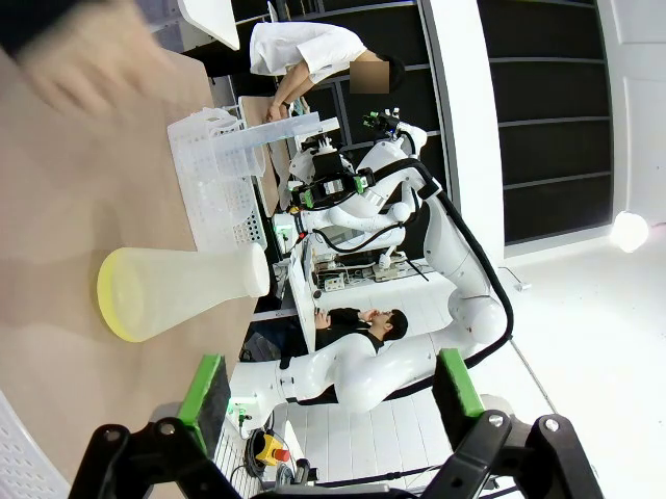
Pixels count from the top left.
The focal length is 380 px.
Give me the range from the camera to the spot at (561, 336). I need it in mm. That's 3319 mm.
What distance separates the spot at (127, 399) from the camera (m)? Somewhere near 0.335 m.
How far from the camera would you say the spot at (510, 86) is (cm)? Around 376.9 cm.
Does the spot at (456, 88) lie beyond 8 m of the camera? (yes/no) no
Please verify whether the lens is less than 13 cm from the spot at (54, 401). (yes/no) no
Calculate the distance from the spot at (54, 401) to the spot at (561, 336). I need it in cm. Approximately 410.1 cm.
